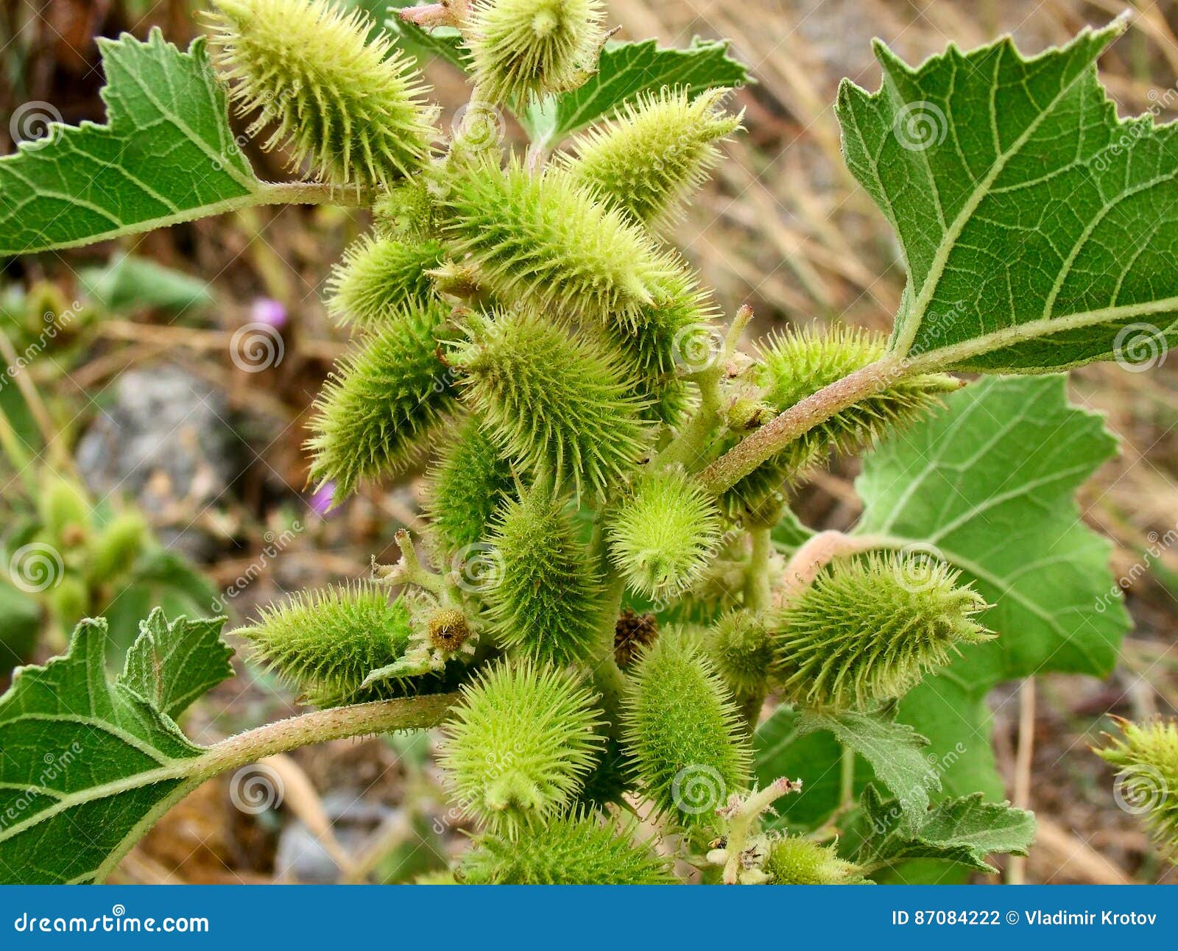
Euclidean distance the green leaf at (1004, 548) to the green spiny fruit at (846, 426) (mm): 58
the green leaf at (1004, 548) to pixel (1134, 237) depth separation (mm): 57
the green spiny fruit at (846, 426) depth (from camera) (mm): 169
